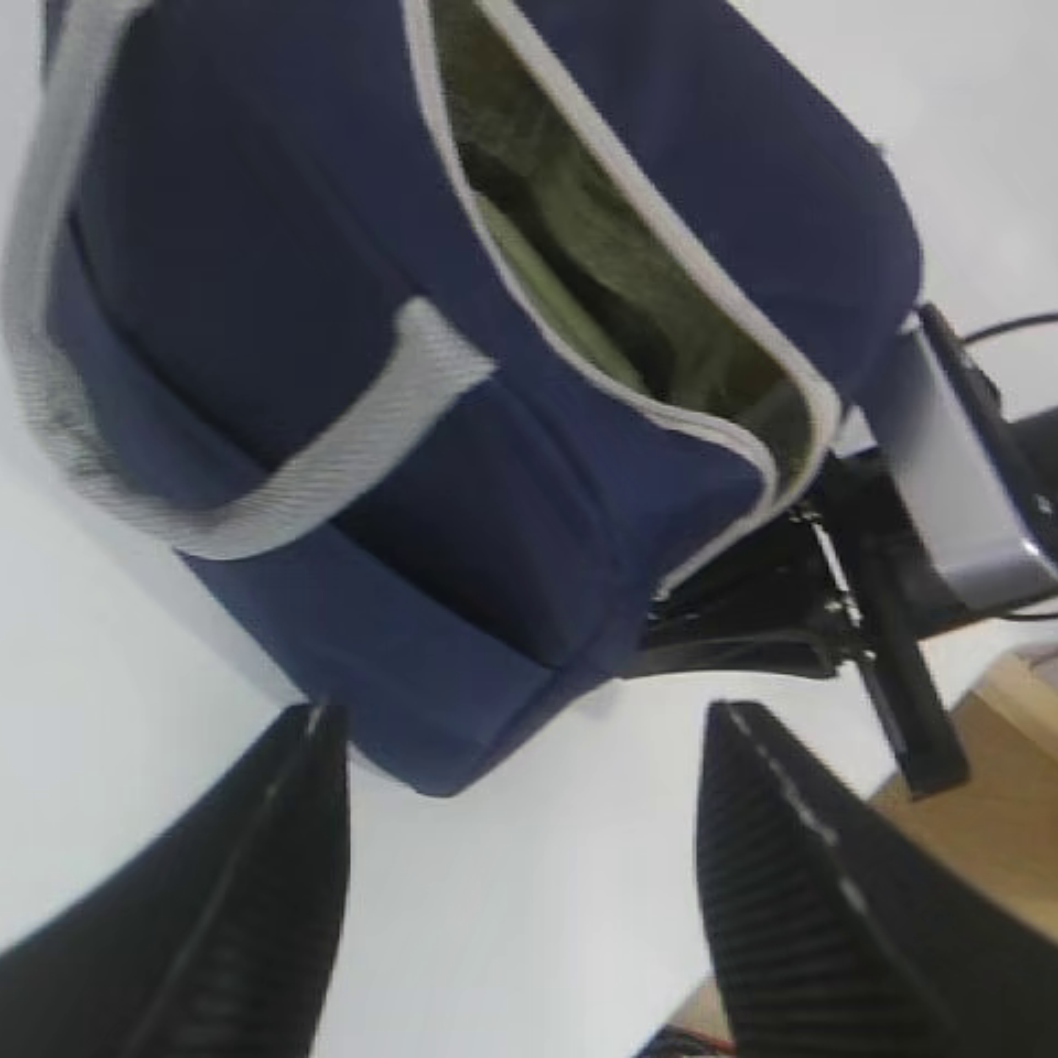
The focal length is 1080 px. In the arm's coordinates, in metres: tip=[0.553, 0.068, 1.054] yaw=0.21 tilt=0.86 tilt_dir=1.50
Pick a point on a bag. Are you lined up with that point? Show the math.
Bag: at (450, 318)
Spot straight below the gripper: (257, 932)
Gap right in the picture ≈ 0.001 m
Gap up in the picture ≈ 0.093 m
Picture right, in the arm's axes = (cos(yaw), sin(yaw)) = (cos(0.21), sin(0.21)) = (0.978, 0.208)
Picture up, in the arm's axes = (-sin(yaw), cos(yaw)) = (-0.208, 0.978)
Move = gap right × picture right + gap up × picture up = 0.001 × (0.978, 0.208) + 0.093 × (-0.208, 0.978) = (-0.018, 0.091) m
Goal = tip + move = (0.553, 0.068) + (-0.018, 0.091) = (0.535, 0.159) m
Distance to move = √((-0.018)² + 0.091²) = 0.093 m
Lined up (within 0.02 m)? 0.093 ≥ 0.02, so no
